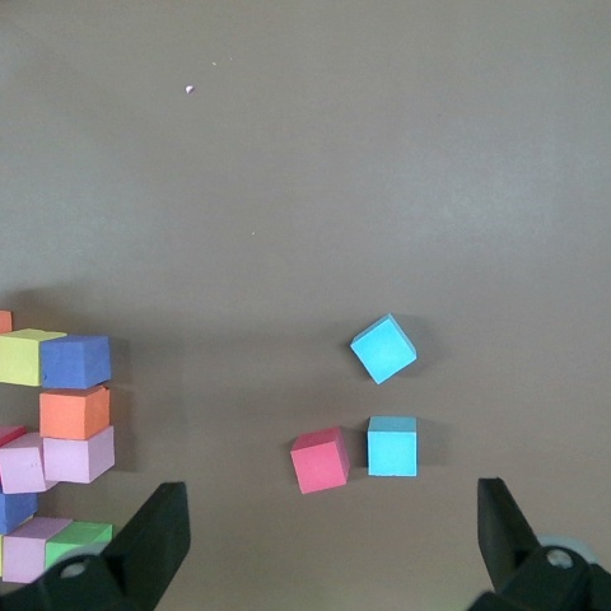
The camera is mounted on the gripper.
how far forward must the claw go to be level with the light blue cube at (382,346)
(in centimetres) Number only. 44.0
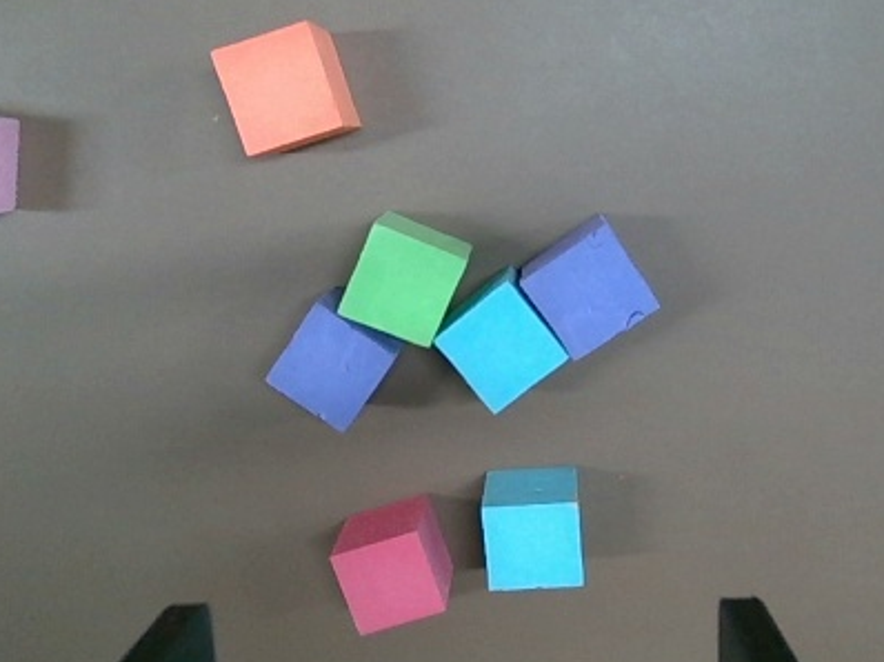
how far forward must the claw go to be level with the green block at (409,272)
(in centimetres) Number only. 35.1
